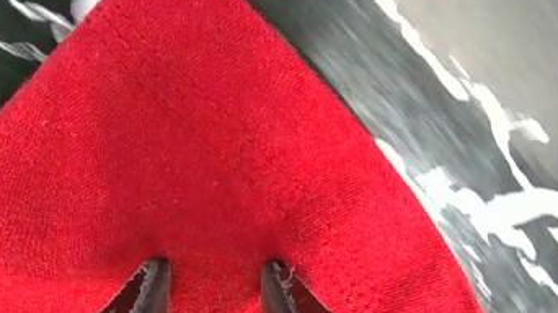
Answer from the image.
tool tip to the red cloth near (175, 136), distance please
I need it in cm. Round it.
3 centimeters.

